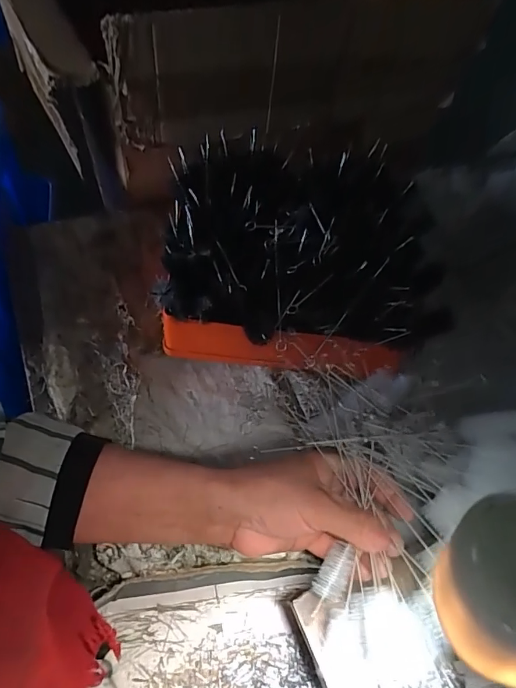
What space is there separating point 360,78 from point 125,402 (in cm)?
49.3

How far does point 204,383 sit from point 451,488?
0.261 m

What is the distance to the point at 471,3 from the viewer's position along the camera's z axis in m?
0.610

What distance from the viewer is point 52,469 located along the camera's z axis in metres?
0.279

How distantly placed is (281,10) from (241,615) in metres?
0.618

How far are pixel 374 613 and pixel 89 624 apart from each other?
19.2 cm

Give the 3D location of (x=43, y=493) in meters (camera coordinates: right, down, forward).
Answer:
(-0.139, 0.098, 0.276)

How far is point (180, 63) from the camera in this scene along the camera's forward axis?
1.895 feet

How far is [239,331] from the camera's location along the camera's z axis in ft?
1.451

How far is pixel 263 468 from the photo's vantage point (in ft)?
0.967

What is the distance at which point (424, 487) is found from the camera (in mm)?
308

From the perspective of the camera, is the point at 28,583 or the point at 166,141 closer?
the point at 28,583

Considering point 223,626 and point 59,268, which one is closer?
point 223,626

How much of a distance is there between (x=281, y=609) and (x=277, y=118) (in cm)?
54.5

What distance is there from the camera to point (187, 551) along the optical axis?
371 millimetres

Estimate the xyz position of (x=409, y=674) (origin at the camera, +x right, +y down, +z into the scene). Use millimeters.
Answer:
(98, 215, 267)

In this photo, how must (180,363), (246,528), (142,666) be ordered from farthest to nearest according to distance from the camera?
(180,363)
(142,666)
(246,528)

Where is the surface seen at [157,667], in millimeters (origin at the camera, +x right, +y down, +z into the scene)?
(-77, 250, 311)

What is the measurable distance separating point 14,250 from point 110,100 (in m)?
0.194

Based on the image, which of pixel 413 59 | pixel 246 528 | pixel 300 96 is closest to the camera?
pixel 246 528

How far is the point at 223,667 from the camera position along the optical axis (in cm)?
31.7

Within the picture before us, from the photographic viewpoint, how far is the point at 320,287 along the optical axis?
0.435m
